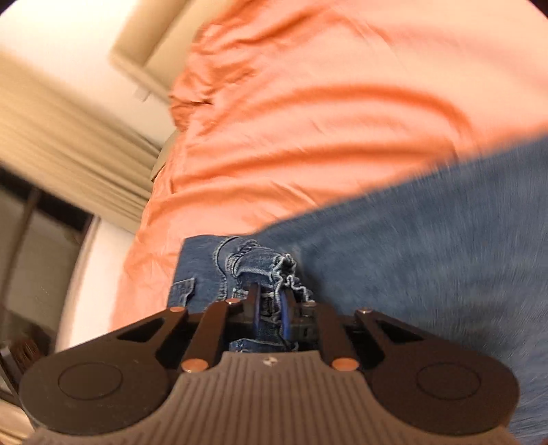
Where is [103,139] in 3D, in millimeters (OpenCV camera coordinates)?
(-1107, -598, 1342)

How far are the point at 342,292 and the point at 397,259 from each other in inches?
2.08

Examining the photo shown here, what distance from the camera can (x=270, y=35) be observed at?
0.543 metres

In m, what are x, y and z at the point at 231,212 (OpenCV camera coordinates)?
(-0.058, -0.026, 0.361)

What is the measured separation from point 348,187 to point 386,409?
216 mm

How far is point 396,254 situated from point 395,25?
0.326 m

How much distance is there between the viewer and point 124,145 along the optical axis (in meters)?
1.456

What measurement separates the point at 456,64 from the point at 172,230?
524mm

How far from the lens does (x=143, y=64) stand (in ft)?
3.348

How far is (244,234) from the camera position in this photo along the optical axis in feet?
1.064

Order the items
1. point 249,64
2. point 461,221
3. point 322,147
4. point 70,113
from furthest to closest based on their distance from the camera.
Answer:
point 70,113, point 249,64, point 322,147, point 461,221

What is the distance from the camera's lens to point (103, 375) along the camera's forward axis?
0.146 ft

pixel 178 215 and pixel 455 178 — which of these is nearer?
pixel 455 178

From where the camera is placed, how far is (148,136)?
5.298ft

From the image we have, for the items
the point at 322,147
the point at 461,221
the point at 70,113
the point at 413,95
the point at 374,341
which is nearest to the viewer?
the point at 374,341

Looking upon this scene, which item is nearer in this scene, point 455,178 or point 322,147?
point 455,178

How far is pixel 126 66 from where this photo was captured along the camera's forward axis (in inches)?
39.00

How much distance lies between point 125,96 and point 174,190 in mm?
1244

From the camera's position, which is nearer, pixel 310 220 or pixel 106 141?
pixel 310 220

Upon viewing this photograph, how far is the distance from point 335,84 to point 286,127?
0.311 feet

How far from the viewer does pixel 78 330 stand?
3.376 feet

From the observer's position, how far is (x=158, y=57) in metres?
0.977

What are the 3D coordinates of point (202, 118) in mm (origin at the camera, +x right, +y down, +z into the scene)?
(-215, -342, 713)
